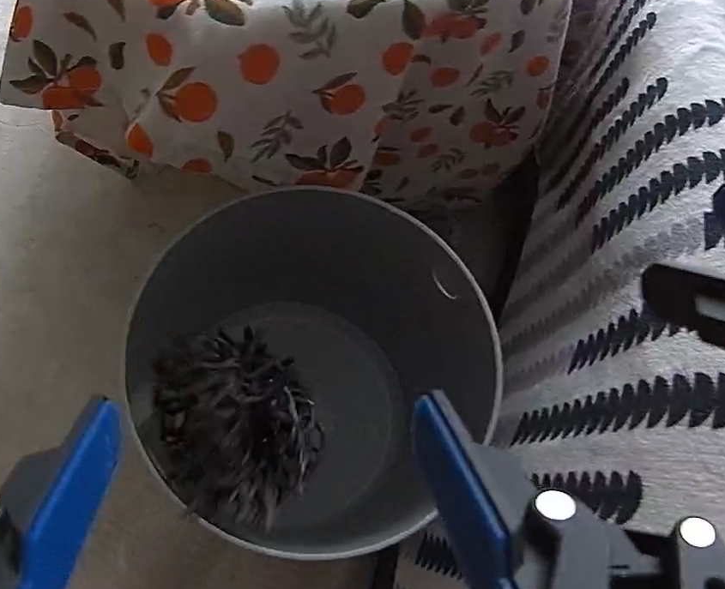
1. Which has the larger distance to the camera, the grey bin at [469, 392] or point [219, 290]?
Point [219, 290].
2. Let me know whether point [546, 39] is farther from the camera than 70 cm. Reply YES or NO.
NO.
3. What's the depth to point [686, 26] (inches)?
12.7 in.
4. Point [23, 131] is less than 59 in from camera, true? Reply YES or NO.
YES.
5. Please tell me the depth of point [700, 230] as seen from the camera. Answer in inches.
9.7 in.
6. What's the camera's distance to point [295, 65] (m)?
0.246 m.
